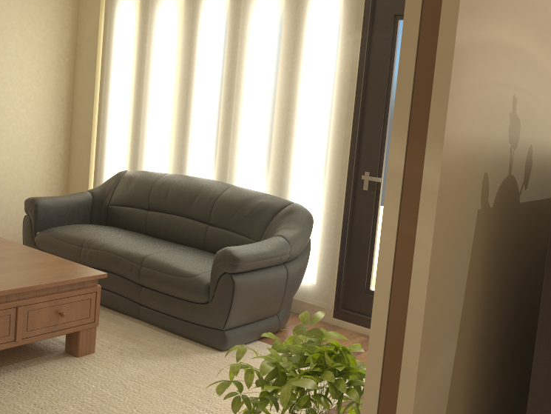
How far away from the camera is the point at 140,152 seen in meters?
6.03

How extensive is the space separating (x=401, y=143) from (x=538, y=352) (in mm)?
527

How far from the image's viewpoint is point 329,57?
185 inches

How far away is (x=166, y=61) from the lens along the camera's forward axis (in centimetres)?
576

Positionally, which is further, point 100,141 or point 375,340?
point 100,141

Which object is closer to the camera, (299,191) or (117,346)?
(117,346)

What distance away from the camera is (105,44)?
6.27 m

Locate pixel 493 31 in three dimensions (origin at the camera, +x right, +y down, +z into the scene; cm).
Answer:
(44, -35, 129)

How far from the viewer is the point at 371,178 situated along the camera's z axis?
454 cm

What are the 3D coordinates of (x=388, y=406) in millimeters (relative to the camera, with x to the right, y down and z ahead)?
(221, 387, 1285)

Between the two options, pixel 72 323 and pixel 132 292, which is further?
pixel 132 292

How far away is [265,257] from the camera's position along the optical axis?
4183mm

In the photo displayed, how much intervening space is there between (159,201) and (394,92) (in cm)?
206

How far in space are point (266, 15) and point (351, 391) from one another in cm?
392

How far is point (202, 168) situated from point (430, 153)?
446 cm

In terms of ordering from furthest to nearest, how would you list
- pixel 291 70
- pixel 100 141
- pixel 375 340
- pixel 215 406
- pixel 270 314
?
pixel 100 141 → pixel 291 70 → pixel 270 314 → pixel 215 406 → pixel 375 340

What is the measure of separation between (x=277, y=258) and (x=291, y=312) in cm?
89

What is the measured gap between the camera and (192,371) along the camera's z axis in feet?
12.4

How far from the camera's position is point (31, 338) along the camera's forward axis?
359cm

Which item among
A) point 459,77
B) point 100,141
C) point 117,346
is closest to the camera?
point 459,77

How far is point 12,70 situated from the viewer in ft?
20.1

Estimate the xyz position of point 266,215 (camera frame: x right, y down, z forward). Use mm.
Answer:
(-62, 62, 4690)

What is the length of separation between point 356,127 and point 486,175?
3281 millimetres
